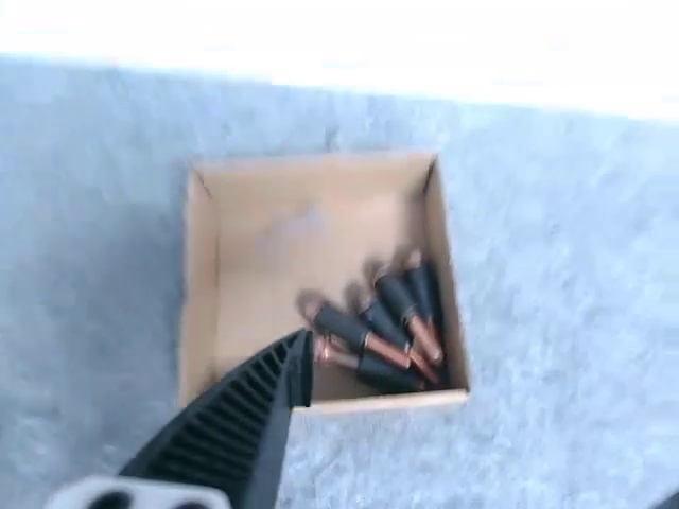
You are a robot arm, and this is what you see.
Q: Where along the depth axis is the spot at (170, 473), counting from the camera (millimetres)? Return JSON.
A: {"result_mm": 79}
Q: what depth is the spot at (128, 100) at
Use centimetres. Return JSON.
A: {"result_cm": 37.0}
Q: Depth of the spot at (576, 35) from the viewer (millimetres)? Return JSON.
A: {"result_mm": 329}
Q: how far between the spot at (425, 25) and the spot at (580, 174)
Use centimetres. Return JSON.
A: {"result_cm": 15.2}
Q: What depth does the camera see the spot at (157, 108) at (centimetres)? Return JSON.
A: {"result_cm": 36.8}
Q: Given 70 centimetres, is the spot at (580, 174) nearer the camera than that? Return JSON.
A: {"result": true}
